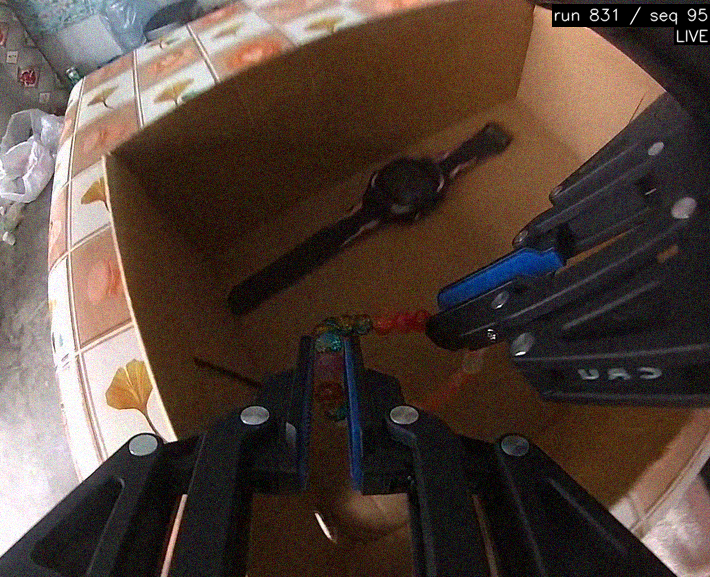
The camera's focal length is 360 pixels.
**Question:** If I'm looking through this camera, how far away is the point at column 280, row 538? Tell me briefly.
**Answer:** 4.1 inches from the camera.

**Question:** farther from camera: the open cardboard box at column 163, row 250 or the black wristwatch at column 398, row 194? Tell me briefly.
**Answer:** The black wristwatch, it's more distant.

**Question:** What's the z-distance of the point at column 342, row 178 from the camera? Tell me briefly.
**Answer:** Looks like 9.5 inches.

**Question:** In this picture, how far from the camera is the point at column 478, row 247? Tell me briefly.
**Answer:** Estimated at 8.6 inches.

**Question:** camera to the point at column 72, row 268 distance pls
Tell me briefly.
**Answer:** It's roughly 9.3 inches from the lens.

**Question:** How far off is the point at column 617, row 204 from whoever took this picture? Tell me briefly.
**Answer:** About 3.6 inches.

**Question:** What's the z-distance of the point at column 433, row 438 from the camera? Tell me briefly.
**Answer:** It's 2.9 inches away.

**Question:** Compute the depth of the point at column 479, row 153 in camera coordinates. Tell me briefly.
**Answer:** Close to 9.3 inches.

